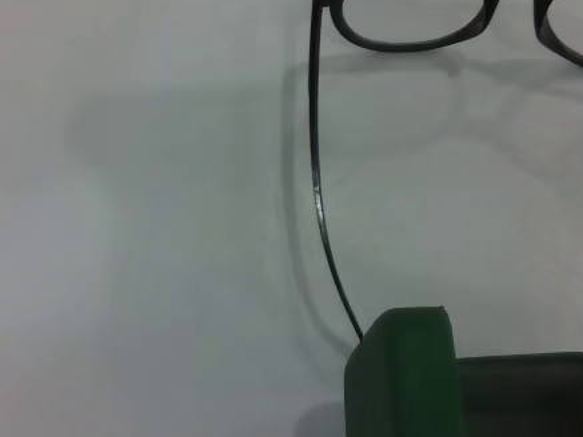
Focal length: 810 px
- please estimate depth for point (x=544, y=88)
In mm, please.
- Depth: 331 millimeters.
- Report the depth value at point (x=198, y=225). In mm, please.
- I'd estimate 325 millimeters.
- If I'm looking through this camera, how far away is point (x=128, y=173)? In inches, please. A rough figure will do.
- Point (x=128, y=173) sits about 13 inches away.
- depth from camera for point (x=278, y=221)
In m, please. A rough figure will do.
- It's about 0.32 meters away.
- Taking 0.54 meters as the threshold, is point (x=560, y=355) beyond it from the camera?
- no
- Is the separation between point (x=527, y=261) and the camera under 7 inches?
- no
